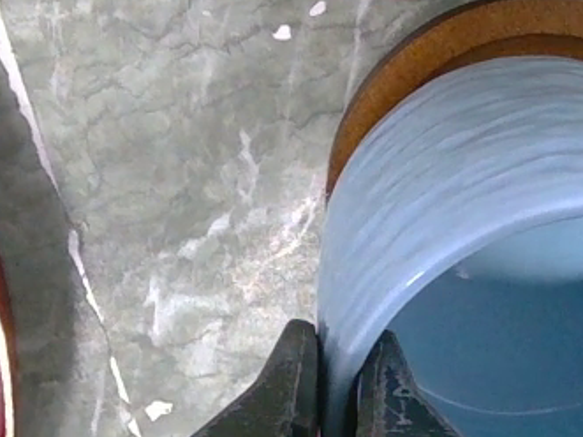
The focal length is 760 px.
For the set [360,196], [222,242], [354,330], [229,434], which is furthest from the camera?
[222,242]

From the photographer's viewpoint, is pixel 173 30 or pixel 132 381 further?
pixel 132 381

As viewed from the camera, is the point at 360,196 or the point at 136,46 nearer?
the point at 360,196

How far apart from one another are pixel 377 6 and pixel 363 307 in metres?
0.104

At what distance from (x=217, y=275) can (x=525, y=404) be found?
0.309ft

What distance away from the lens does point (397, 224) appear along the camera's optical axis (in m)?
0.124

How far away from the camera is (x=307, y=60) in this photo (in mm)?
200

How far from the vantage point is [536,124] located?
0.425 ft

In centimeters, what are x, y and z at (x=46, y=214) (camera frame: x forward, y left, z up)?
(21.9, 6.6, 0.1)

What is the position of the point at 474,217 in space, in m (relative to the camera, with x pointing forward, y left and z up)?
(0.109, -0.027, 0.000)

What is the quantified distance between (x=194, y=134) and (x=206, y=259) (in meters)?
0.037

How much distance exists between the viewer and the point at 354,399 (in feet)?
0.331

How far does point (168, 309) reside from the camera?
229mm

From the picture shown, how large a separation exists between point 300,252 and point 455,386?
62 millimetres

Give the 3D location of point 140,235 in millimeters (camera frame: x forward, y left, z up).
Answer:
(220, 42, -5)

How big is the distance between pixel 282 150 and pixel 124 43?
0.158 feet

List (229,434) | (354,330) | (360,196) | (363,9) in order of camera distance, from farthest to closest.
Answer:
(363,9) → (360,196) → (354,330) → (229,434)

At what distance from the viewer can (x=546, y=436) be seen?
17.3cm

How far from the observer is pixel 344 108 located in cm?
20.4

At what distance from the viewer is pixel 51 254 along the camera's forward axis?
22.3 centimetres

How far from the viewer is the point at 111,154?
21.2 centimetres

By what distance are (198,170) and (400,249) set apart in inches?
4.17

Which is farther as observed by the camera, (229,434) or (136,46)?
(136,46)
